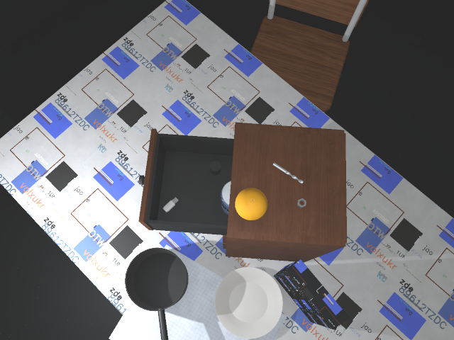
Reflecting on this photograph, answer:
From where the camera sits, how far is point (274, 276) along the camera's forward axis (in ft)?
4.684

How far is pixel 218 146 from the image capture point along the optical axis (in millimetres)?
1128

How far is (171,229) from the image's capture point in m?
1.087

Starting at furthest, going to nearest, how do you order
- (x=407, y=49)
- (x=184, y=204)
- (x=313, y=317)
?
(x=407, y=49)
(x=313, y=317)
(x=184, y=204)

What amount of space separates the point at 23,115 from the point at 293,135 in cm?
187.5

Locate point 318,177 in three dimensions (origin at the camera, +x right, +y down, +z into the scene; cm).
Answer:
(22.8, 1.9, 100.3)

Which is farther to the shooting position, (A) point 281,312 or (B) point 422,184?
(B) point 422,184

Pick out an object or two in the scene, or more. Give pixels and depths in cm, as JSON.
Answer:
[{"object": "box", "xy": [311, 295], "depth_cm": 111.6}, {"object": "plate", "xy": [248, 302], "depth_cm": 139.8}]

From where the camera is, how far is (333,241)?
956 millimetres

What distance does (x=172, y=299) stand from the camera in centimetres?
139.9

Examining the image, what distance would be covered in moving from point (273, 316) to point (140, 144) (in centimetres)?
80.3

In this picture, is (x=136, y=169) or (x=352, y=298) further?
(x=136, y=169)

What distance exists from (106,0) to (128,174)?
1.551m

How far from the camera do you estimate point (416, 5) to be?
2.569 m

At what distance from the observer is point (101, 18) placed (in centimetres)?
252.1

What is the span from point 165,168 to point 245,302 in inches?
22.30

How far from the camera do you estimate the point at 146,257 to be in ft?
4.715

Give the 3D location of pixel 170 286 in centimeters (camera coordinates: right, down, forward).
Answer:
(-19.7, 40.8, 141.2)
